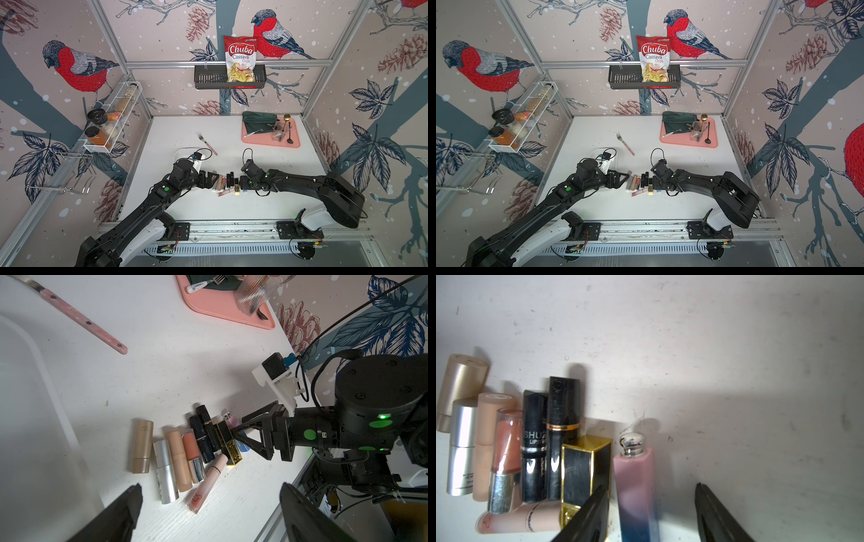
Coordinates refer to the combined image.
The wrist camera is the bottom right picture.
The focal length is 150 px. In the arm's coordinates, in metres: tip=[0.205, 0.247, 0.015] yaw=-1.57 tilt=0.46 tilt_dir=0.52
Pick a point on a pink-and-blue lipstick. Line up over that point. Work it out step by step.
Pink-and-blue lipstick: pixel (635, 483)
Going straight down, the gripper lands at: (651, 492)
Gap right in the picture ≈ -0.007 m
Gap up in the picture ≈ 0.009 m
Picture right, in the arm's axes = (cos(yaw), sin(yaw)) = (cos(-1.57), sin(-1.57)) = (0.001, -1.000)
Picture up, in the arm's axes = (-sin(yaw), cos(yaw)) = (1.000, 0.001)
Move = gap right × picture right + gap up × picture up = -0.007 × (0.001, -1.000) + 0.009 × (1.000, 0.001) = (0.009, 0.007) m
New position = tip + move = (0.205, 0.247) + (0.009, 0.007) = (0.214, 0.254) m
Length of the move = √(0.009² + 0.007²) = 0.011 m
Lined up already (within 0.02 m)? 0.011 < 0.02, so yes
